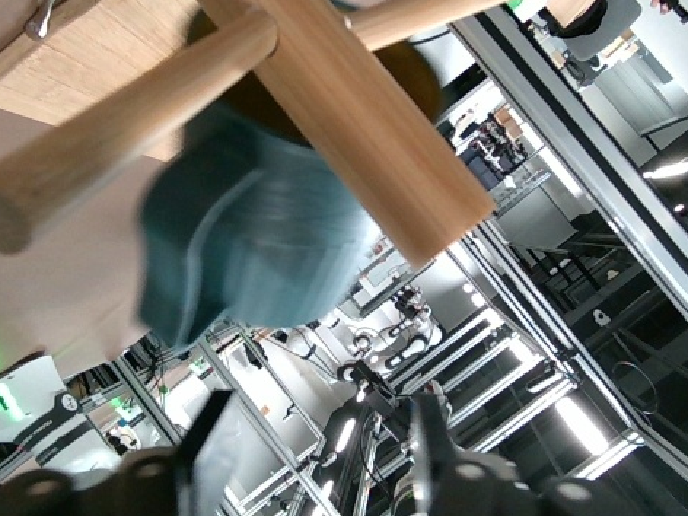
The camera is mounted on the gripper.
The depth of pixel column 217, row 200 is 0.153 m.
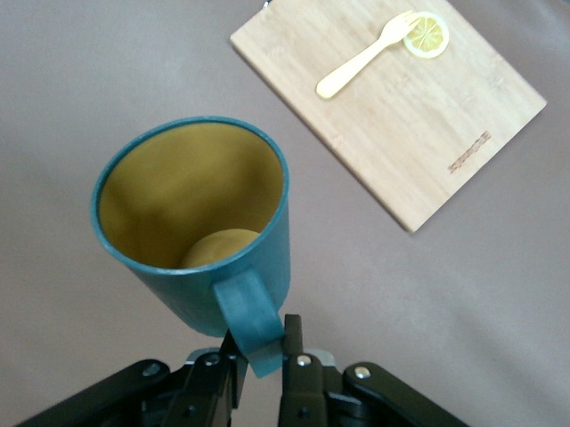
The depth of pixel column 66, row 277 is 0.412 m.
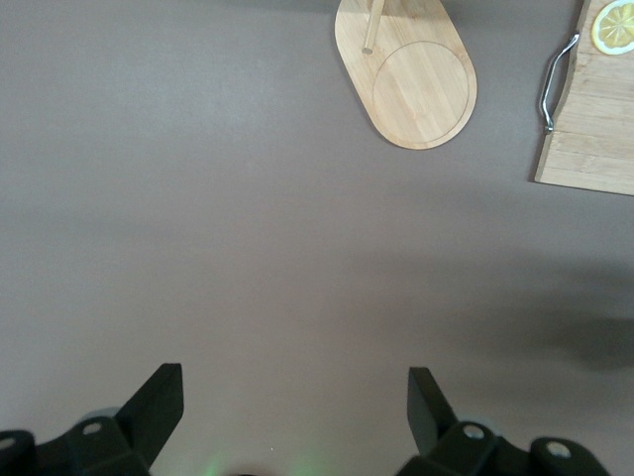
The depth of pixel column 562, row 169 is 0.487 m.
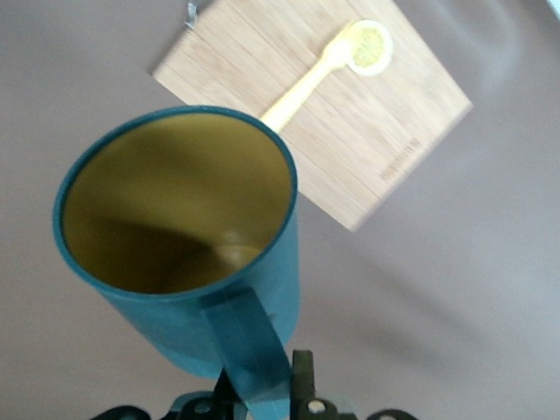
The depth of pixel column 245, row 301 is 0.118 m.
